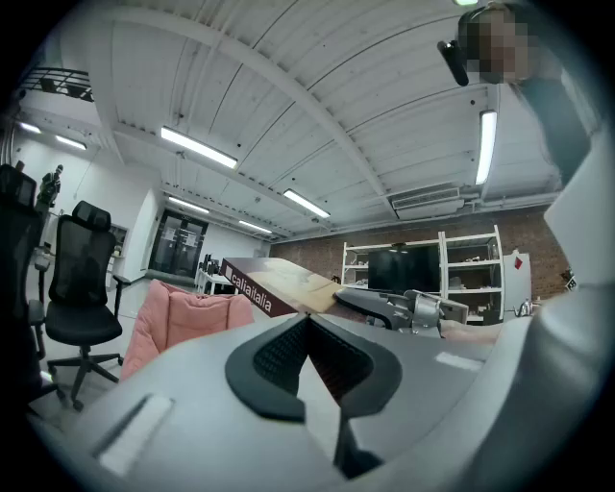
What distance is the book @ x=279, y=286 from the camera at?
20.7 cm.

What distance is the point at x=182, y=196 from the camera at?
356.1 cm.

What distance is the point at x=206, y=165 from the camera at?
234.2 cm.

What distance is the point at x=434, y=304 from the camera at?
14.3 cm.

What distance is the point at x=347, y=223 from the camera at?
488.6 cm.

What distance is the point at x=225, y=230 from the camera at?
539.7 cm.

